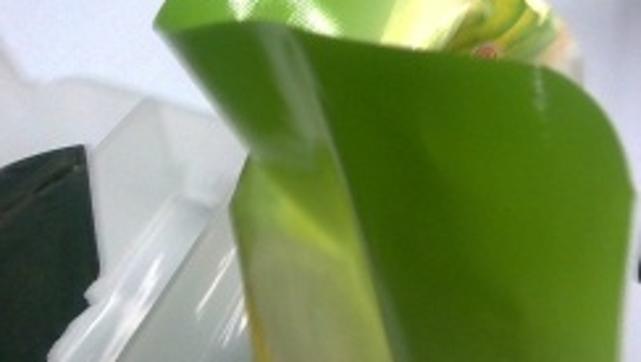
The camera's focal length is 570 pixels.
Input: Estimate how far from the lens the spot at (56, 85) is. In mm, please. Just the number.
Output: 247
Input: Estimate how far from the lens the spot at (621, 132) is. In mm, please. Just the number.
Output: 303
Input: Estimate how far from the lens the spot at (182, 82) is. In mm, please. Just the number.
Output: 326
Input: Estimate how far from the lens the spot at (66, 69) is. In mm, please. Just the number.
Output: 332
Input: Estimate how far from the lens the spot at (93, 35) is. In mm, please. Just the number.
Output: 355
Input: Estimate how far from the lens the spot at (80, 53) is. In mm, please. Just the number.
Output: 342
